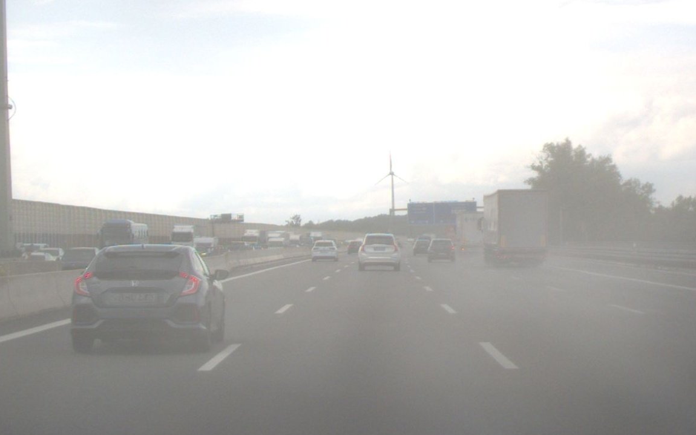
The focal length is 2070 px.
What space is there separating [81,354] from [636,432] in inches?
433

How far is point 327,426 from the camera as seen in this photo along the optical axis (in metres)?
16.4

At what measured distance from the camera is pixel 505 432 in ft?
52.2

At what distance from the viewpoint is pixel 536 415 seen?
1739cm

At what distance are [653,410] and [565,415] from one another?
1097 mm

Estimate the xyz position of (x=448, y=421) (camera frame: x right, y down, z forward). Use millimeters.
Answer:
(806, 1638, 16666)

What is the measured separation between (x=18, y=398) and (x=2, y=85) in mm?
33338

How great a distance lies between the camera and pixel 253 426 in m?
16.4

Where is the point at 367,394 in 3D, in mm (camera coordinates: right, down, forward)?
(184, 1654, 19451)

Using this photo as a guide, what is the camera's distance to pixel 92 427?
16445mm

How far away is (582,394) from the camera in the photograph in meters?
19.4

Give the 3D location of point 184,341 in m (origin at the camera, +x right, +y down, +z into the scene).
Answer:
(-1.98, 1.49, 25.11)

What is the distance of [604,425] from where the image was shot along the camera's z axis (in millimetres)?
16440

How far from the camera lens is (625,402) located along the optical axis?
18.9 m

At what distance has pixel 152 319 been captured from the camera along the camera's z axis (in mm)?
24840
